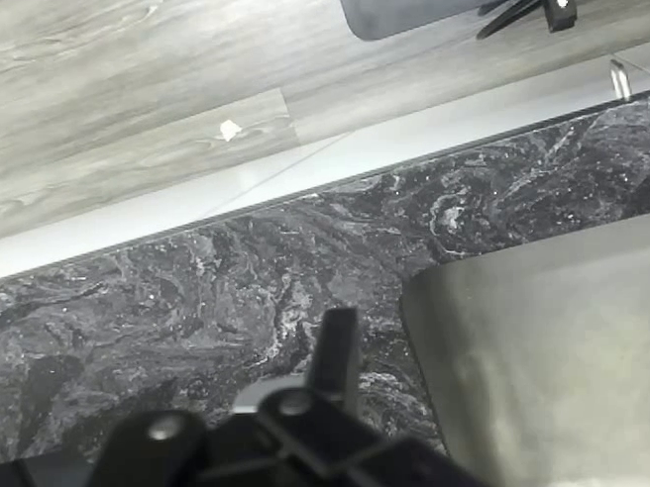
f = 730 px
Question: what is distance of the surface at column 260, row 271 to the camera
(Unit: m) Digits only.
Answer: 0.640

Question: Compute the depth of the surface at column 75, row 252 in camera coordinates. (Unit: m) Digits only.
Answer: 0.717

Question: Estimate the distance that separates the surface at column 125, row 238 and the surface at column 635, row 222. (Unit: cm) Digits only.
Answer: 48.1

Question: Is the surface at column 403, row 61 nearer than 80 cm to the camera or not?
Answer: No

